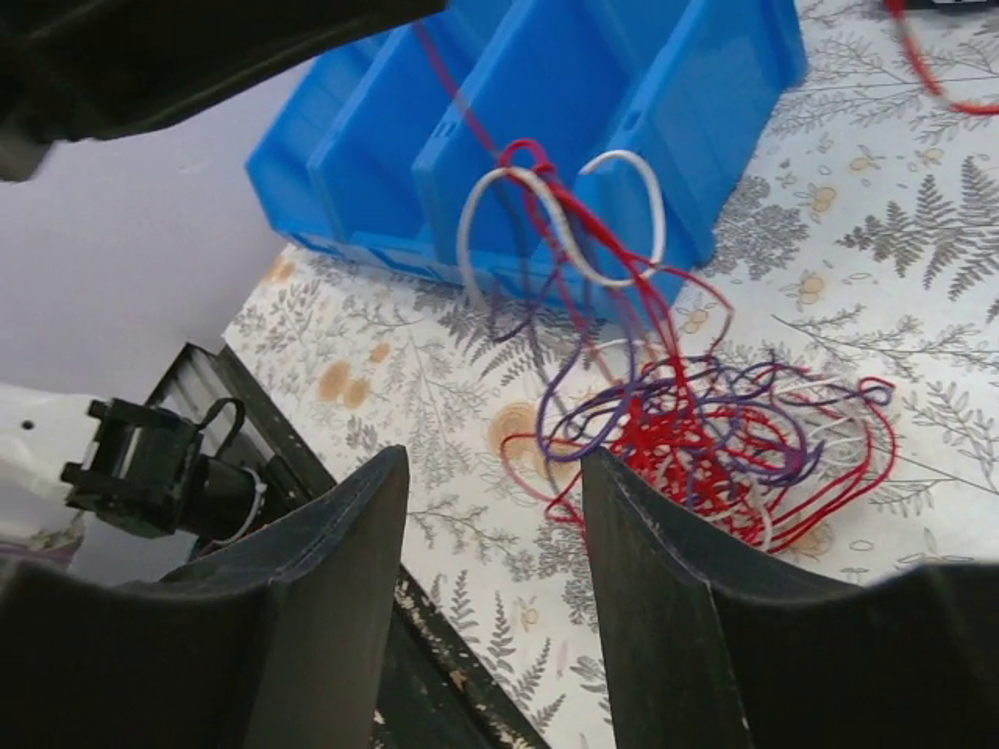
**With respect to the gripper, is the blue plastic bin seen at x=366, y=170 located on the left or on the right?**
left

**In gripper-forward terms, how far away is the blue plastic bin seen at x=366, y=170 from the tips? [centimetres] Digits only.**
38.4

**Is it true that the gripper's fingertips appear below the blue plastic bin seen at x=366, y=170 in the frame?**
yes

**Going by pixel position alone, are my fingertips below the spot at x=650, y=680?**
no

